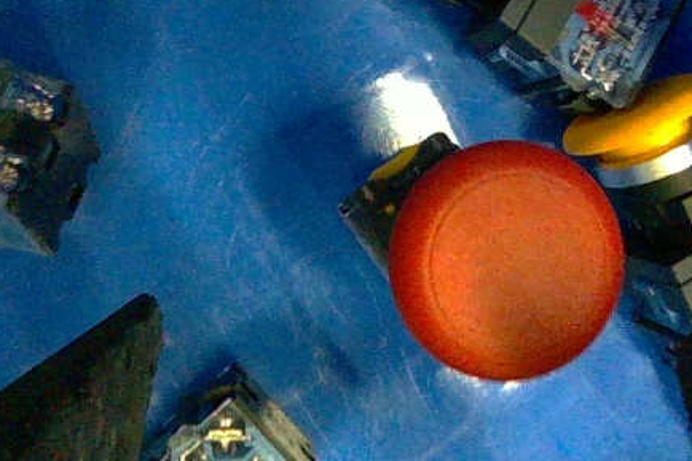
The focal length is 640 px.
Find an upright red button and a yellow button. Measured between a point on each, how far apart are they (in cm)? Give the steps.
Upright red button: pixel (507, 257), depth ≈ 9.1 cm
Yellow button: pixel (643, 117), depth ≈ 14.2 cm
Offset in the image plane ≈ 5.0 cm
Depth offset = 14.2 − 9.1 = 5.1 cm
Distance = √(offset in the image plane² + depth offset²) = √(5.0² + 5.1²) = 7.1 cm
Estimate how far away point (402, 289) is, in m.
0.092
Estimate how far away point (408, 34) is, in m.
0.165
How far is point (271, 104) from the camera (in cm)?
16.1
